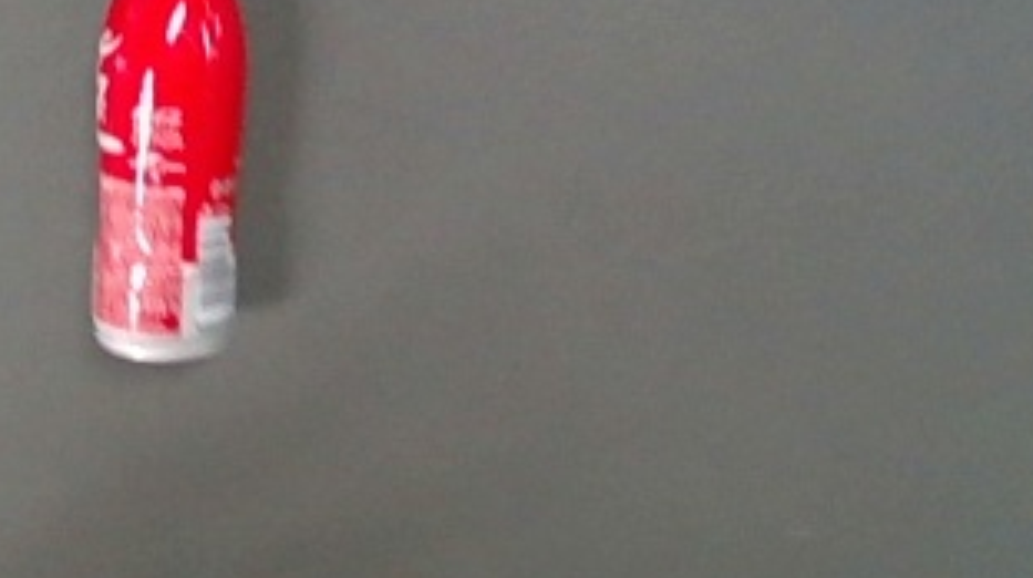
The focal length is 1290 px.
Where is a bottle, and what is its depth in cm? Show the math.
Position in the image: (174, 61)
Edge pixels: (97, 90), (243, 92)
Size in pixels = √((243 − 97)² + (92 − 90)²) = 146 px
True size ≈ 4.9 cm
Distance from the camera = focal length × true size ÷ size in pixels = 1290 × 4.9 ÷ 146 = 43.3 cm
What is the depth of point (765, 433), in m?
0.530
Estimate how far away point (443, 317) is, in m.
0.509
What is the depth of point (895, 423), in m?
0.531
